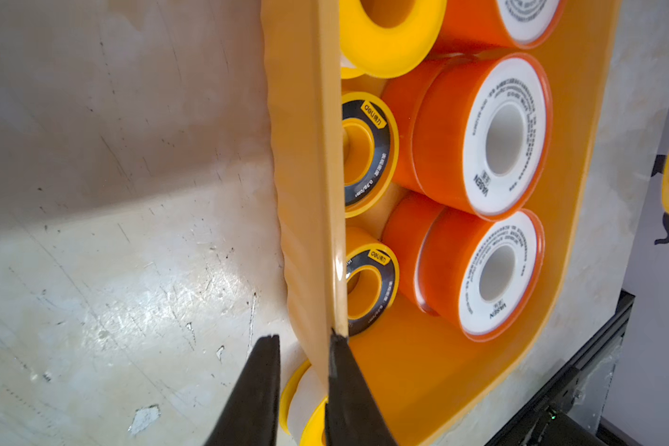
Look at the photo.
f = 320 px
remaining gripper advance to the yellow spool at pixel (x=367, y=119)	7.4 cm
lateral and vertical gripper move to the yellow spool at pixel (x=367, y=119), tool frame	Right by 3.1 cm / up by 4.7 cm
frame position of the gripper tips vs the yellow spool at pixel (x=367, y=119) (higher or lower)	Lower
